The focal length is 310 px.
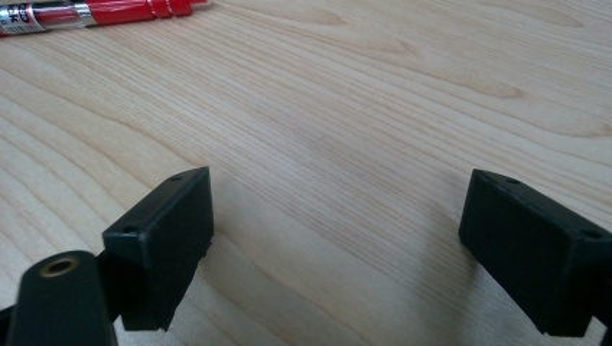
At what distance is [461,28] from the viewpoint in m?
0.15

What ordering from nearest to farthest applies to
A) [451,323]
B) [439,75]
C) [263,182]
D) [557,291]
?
1. [557,291]
2. [451,323]
3. [263,182]
4. [439,75]

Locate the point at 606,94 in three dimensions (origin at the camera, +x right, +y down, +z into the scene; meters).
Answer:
(0.125, -0.032, 0.129)

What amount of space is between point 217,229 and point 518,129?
11.8 cm

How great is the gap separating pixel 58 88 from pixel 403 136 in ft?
0.47

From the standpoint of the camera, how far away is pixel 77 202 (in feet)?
0.35

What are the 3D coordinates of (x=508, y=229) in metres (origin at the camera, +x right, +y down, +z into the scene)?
(0.047, 0.013, 0.072)

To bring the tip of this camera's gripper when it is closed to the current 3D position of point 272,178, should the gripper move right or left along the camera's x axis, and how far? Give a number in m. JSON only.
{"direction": "left", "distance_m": 0.021}

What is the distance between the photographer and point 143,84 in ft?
0.43

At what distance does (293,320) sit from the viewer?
3.52 inches

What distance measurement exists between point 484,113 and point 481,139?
1.3cm

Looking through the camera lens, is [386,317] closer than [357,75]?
Yes

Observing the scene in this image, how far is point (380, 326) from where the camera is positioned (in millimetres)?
89

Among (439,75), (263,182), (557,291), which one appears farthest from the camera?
(439,75)

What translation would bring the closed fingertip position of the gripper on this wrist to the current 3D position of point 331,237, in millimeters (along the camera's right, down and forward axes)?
(-1, 14, -12)

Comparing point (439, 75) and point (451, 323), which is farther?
point (439, 75)

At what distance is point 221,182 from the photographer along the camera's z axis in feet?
0.36

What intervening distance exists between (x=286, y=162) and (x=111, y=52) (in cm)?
9.9

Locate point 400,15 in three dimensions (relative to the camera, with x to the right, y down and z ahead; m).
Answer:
(0.046, -0.077, 0.152)

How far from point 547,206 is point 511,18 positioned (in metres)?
0.13

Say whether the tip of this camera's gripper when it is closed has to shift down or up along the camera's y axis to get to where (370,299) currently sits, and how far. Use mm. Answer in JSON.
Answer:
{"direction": "down", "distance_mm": 31}

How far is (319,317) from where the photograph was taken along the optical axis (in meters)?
0.09

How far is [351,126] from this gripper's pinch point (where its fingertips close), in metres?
0.03

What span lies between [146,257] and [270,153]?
6.3 centimetres

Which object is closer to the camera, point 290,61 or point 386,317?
point 386,317

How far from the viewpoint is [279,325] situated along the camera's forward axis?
3.50 inches

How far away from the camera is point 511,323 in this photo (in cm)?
9.0
